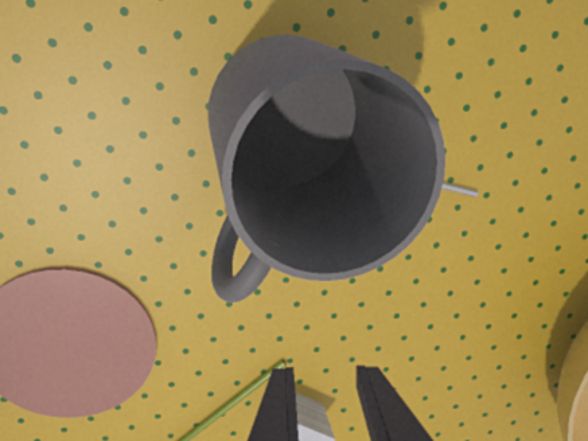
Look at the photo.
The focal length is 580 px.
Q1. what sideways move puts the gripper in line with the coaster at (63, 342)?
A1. 128 millimetres to the left

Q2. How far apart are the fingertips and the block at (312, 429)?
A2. approximately 225 millimetres

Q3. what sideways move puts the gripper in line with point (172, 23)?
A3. 57 millimetres to the left

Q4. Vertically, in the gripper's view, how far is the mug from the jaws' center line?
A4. 23 millimetres up

